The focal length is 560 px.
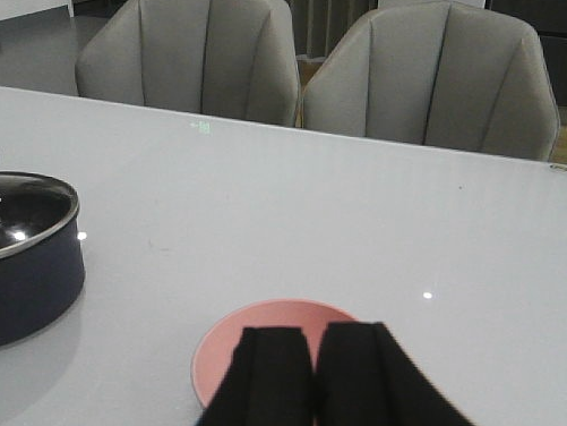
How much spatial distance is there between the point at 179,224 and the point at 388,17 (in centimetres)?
70.5

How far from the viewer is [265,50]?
1.141 metres

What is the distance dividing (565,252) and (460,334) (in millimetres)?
211

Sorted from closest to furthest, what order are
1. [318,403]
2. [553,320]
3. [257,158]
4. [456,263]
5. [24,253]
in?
[318,403] < [24,253] < [553,320] < [456,263] < [257,158]

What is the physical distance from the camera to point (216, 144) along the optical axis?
2.828 feet

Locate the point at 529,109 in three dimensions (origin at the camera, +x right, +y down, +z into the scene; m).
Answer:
(0.438, -0.185, 0.987)

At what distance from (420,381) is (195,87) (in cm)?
122.8

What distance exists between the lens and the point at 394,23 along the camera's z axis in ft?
3.664

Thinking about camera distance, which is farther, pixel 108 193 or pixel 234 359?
pixel 108 193

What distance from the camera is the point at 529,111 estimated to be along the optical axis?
98.7 centimetres

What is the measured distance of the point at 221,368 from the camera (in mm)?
411

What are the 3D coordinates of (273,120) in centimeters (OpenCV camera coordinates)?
(-2.0, -18.7, 113.1)

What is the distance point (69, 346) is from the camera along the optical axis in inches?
18.76

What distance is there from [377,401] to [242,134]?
831 millimetres

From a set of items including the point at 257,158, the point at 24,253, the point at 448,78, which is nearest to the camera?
the point at 24,253

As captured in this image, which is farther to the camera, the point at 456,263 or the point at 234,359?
the point at 456,263

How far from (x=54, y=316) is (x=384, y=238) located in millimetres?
350

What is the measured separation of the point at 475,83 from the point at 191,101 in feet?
1.999

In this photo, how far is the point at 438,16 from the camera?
1112 mm

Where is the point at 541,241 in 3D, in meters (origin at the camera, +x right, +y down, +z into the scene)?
(0.299, 0.033, 0.640)

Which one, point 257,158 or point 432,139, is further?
point 432,139

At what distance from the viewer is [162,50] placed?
1227 mm

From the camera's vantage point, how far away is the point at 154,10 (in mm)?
1212
